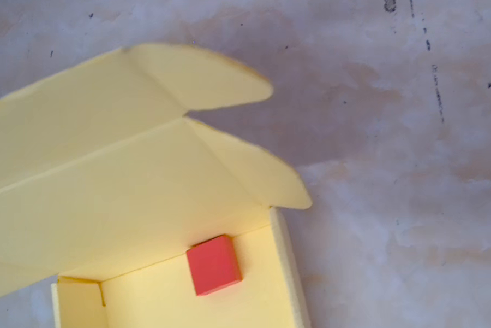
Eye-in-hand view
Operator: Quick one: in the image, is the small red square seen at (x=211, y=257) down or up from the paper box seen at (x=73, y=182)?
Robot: down
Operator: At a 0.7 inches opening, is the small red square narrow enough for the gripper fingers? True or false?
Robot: false
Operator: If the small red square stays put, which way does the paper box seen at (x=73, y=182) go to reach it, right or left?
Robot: right
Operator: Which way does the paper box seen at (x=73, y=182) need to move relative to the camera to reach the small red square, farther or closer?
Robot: farther
